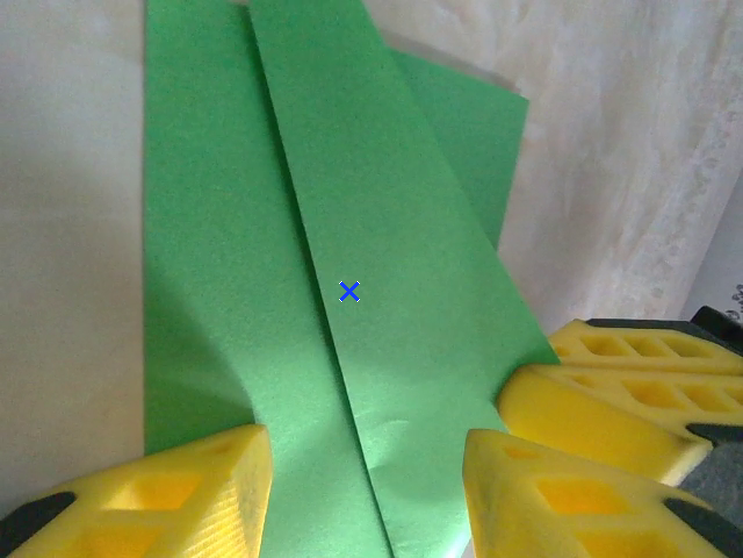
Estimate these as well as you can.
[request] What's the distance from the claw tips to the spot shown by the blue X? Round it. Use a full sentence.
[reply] From the end effector fingertips to the spot shown by the blue X it is 0.03 metres.
